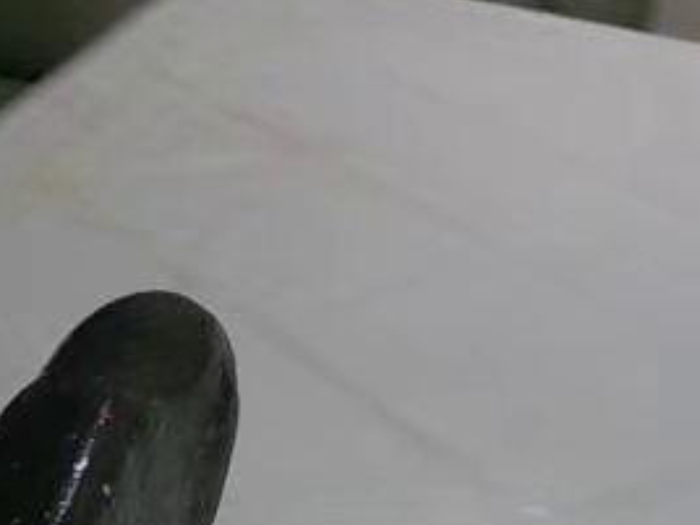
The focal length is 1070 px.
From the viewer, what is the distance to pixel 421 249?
401 mm

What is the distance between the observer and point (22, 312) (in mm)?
322

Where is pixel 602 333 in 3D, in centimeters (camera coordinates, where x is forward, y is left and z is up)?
(35.9, -8.6, -2.4)

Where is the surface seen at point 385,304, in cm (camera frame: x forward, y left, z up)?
(35.7, -1.2, -1.4)

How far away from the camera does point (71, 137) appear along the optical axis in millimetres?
454

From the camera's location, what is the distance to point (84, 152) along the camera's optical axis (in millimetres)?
440

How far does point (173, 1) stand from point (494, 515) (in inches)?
21.29

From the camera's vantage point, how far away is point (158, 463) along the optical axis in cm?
7.9

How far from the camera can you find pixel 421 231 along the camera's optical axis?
1.367ft

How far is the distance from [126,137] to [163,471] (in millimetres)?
397

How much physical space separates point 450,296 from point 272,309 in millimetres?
64

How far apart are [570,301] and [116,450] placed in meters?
0.319

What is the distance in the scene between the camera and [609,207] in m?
0.469

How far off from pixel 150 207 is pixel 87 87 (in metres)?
0.137

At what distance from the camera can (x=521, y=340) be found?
0.347 meters

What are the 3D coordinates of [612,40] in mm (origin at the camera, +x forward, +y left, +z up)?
(802, -201, 169)

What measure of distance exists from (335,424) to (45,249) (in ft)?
0.423

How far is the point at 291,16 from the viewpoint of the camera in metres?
0.747
